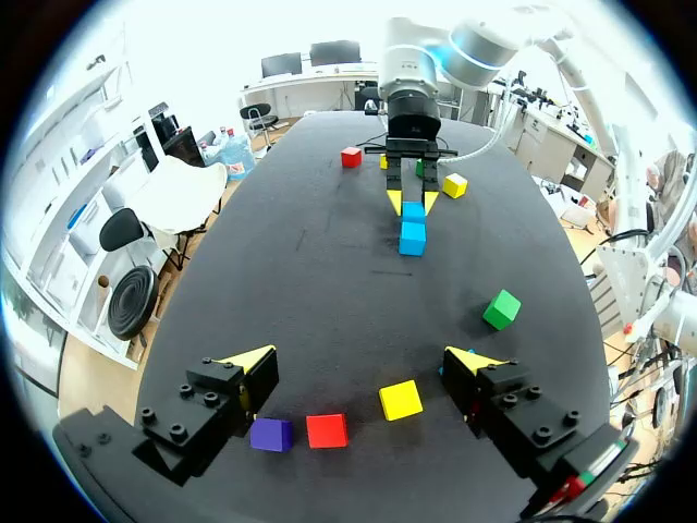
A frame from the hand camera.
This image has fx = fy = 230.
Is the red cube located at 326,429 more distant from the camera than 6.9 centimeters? Yes.
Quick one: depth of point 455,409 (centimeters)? Around 18.1 centimeters.
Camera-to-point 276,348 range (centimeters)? Around 22.4 centimeters.
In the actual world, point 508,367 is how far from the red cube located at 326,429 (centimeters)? Around 15.4 centimeters.
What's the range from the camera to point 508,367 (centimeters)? Around 6.6 centimeters.
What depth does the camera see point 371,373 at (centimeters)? Around 20.9 centimeters.
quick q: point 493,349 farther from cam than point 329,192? No.
